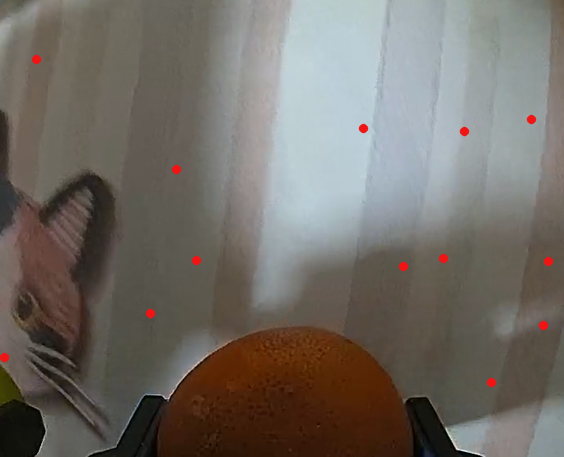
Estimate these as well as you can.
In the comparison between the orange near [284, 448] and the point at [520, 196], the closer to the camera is the orange near [284, 448].
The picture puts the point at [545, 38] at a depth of 114 millimetres.
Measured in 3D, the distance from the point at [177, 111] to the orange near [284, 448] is 107 millimetres.
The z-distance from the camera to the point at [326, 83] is 135 millimetres.
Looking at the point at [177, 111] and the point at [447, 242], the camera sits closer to the point at [447, 242].
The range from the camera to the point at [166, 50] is 153 millimetres.
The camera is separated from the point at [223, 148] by 147 millimetres.
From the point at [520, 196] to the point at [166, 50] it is 113 millimetres.
